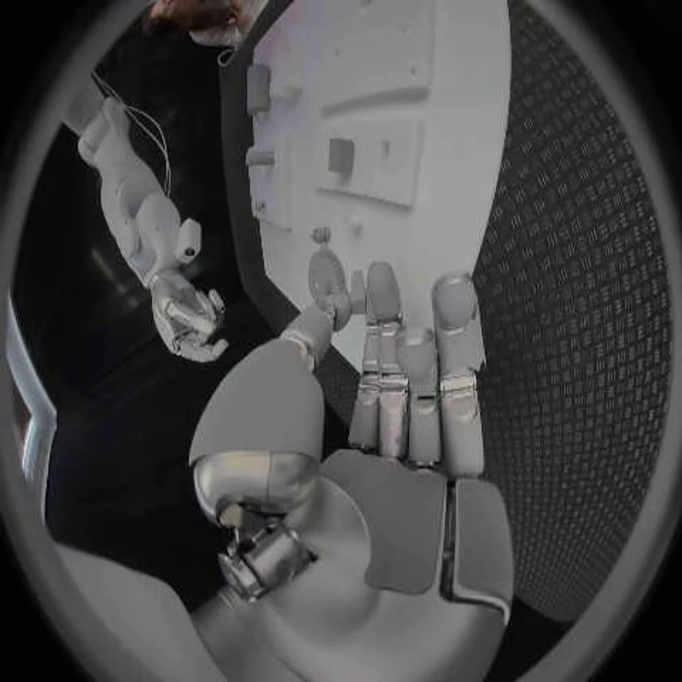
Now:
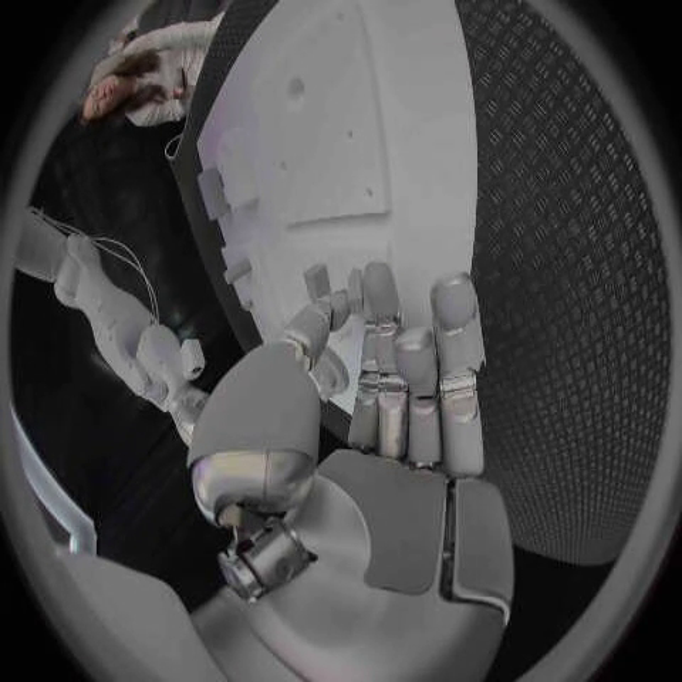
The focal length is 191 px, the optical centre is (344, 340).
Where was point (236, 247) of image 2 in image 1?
[264, 140]
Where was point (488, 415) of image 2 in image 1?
[499, 356]
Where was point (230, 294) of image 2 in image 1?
[243, 206]
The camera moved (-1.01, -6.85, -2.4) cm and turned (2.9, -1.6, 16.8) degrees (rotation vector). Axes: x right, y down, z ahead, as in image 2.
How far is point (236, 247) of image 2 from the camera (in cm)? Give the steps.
Same point in image 1: (264, 140)
Lens distortion: too large to triangulate
Estimated depth ≈ 24.5 cm
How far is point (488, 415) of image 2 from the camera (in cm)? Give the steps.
Same point in image 1: (499, 356)
Lens distortion: too large to triangulate
Estimated depth ≈ 13.0 cm
